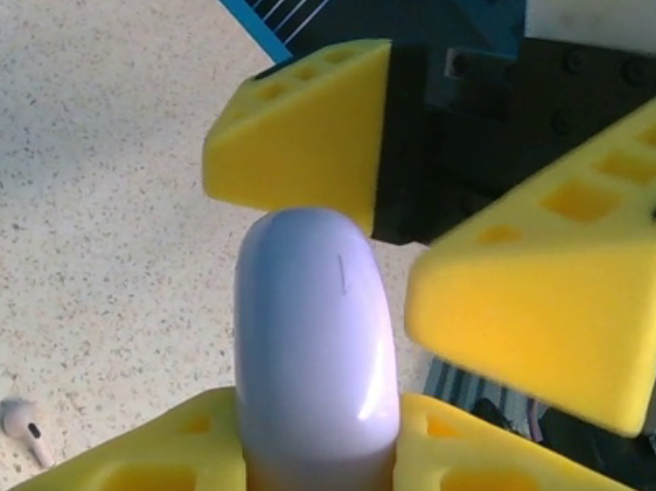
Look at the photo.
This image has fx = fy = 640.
Q: Depth to the purple charging case at pixel (309, 355), please. Tell me briefly.
A: Looks like 7.3cm.
Q: Determine whether point (185, 228) is located at a distance greater than 90cm from the camera.
A: no
Q: Work out how far point (28, 465) is from the camera's viewpoint. Answer in a sentence.
A: I'd say 29.3cm.
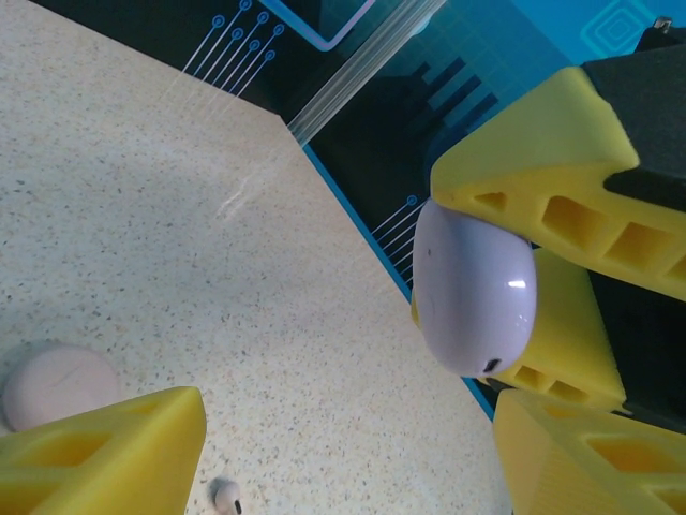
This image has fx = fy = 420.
Q: Depth to point (224, 44), please. Tell me briefly.
A: Looks like 58.5cm.
Q: Determine whether the lilac charging case at pixel (472, 284) is located at a distance greater than 5.8cm from the camera.
A: yes
Q: Work out how far point (333, 415) is from the camera's viewpoint. Answer in a sentence.
A: I'd say 36.1cm.
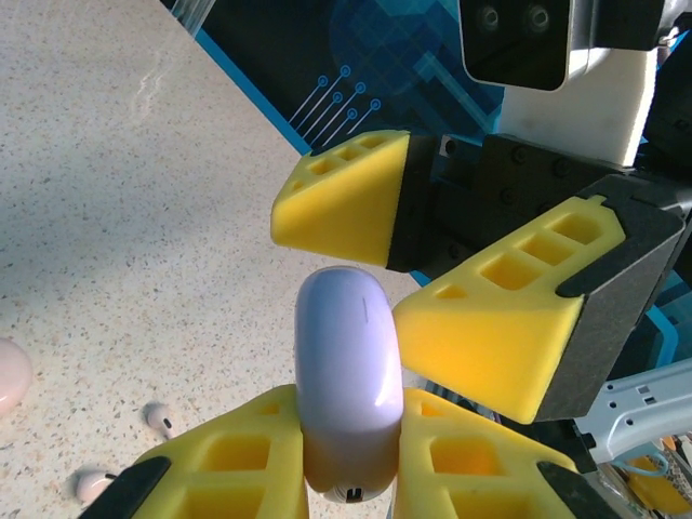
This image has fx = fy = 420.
Q: Depth to the lilac case at pixel (347, 368), please. Tell me briefly.
A: Looks like 7.2cm.
Q: Determine whether point (318, 91) is located at a distance greater than 120cm from the camera.
A: no
Q: Work out how far point (506, 193) is from the camera's viewpoint. Answer in a sentence.
A: I'd say 15.3cm.
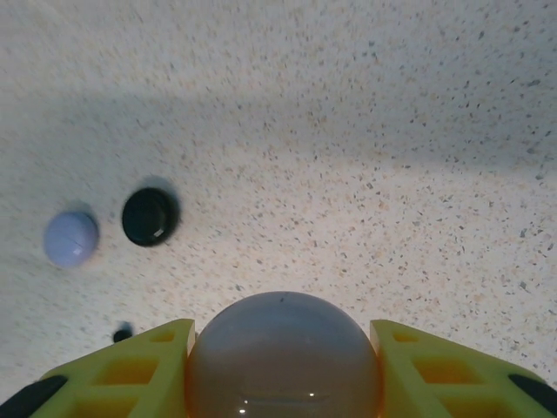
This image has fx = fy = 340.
Q: Depth to the round case at pixel (283, 367), please. Tell me briefly.
A: Looks like 7.3cm.
Q: Determine whether the black case at pixel (150, 217) is located at a distance greater than 40cm from the camera.
A: no
Q: Work out how far the lavender case at pixel (72, 239) is from the camera's viewpoint. Answer in a sentence.
A: I'd say 29.0cm.
